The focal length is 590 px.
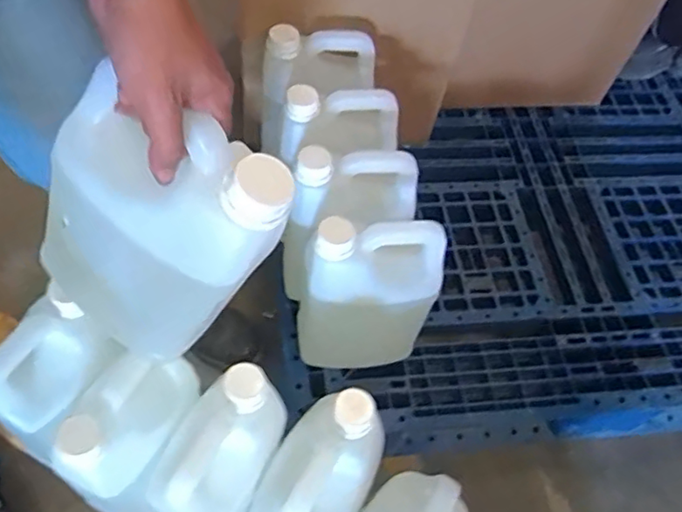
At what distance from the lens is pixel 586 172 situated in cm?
115.5

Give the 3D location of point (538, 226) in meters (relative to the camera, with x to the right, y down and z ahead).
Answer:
(0.359, -0.052, 1.101)

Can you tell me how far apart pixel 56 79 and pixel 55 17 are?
0.200 ft

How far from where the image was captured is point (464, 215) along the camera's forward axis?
110.1 centimetres

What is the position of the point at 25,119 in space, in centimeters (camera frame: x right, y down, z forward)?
(-30.6, -13.2, 57.6)

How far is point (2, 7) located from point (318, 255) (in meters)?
0.389

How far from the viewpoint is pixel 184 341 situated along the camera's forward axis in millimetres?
559

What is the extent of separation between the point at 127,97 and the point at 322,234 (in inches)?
13.82

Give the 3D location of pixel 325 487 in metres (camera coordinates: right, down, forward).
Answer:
(-0.017, 0.244, 0.610)

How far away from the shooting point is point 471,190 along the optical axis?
1.126 m

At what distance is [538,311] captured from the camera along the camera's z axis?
99.6 cm

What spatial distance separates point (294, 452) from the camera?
0.636 m

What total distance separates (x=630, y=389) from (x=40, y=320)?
83.4 cm

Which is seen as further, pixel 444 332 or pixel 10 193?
pixel 10 193

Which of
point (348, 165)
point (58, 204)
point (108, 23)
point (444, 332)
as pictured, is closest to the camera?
point (108, 23)

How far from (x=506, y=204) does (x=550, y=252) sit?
0.390 feet

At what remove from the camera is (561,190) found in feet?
3.741

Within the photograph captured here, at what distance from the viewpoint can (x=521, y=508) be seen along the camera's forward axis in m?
0.971

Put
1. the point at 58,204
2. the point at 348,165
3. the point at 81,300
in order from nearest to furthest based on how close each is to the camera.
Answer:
the point at 58,204, the point at 81,300, the point at 348,165

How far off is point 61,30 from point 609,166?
1.006 m

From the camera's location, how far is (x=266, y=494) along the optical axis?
0.629m

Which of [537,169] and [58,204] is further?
[537,169]

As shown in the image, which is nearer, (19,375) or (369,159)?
(19,375)
